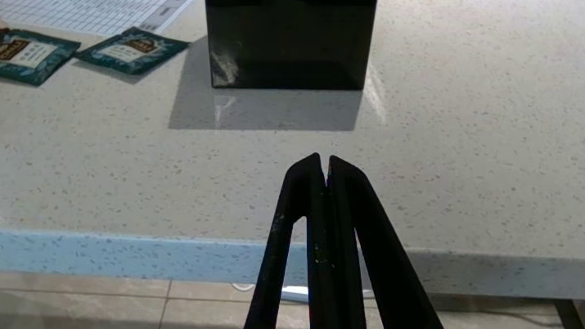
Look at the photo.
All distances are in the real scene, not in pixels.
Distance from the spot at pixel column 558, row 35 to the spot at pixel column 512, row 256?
32.3 cm
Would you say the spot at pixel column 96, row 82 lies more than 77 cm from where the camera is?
nope
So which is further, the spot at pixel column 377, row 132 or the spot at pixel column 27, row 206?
the spot at pixel column 377, row 132
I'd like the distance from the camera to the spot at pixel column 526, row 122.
42.5 cm
